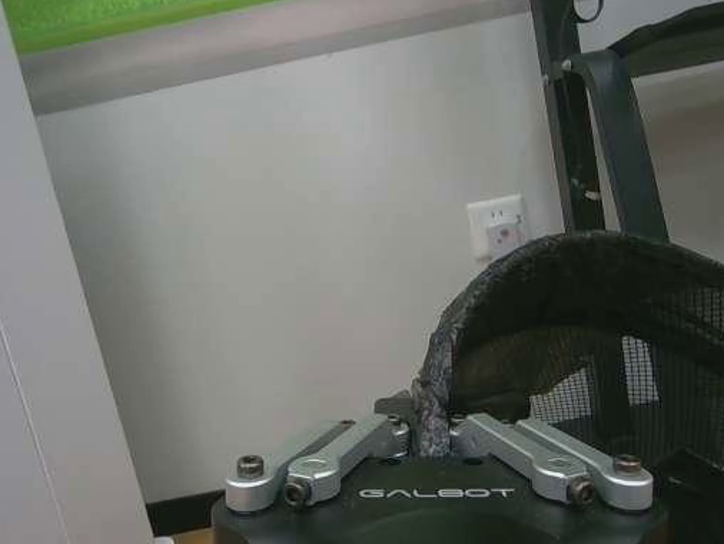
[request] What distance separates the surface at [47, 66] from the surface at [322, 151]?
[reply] ~40.8 cm
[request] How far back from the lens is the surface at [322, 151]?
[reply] ~83.3 cm
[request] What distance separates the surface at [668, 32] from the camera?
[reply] ~51.3 cm
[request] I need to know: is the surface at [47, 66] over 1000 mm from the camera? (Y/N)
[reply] N
